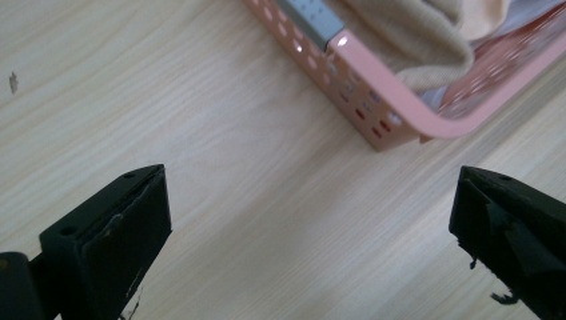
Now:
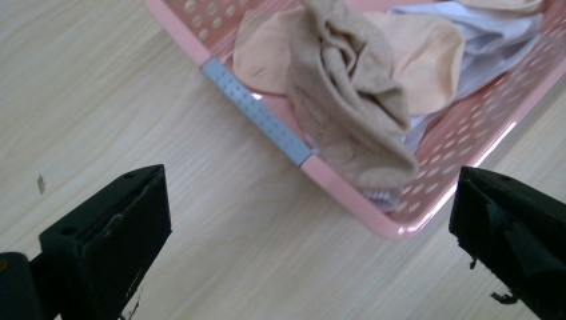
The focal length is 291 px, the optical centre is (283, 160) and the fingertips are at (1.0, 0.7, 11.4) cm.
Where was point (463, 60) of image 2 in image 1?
out of view
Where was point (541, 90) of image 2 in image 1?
out of view
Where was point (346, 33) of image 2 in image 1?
out of view
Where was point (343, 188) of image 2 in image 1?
[381, 72]
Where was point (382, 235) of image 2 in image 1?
[428, 134]
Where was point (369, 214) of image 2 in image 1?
[413, 108]
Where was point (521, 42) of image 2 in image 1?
out of view
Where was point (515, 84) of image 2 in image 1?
out of view
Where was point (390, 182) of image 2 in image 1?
[433, 79]
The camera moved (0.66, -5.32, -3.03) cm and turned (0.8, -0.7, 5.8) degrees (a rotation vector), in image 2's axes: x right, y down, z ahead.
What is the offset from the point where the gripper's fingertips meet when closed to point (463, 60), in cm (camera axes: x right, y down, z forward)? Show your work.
In image 1: out of view, so can't triangulate
Estimated depth: about 23.2 cm
Right of the camera: about 14.6 cm
Down from the camera: about -8.0 cm
From the fingertips = (right, down, depth) - fingertips = (14.6, -8.0, 23.2) - (1.0, 0.7, 11.4) = (13.6, -8.7, 11.8) cm
Would closing now pinch that exact spot? no
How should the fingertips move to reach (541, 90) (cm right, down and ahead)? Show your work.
In image 1: out of view, so can't triangulate
Estimated depth: about 15.6 cm
Right of the camera: about 14.0 cm
Down from the camera: about -3.8 cm
From the fingertips = (right, down, depth) - fingertips = (14.0, -3.8, 15.6) - (1.0, 0.7, 11.4) = (13.0, -4.5, 4.2) cm
Would closing now pinch that exact spot? no
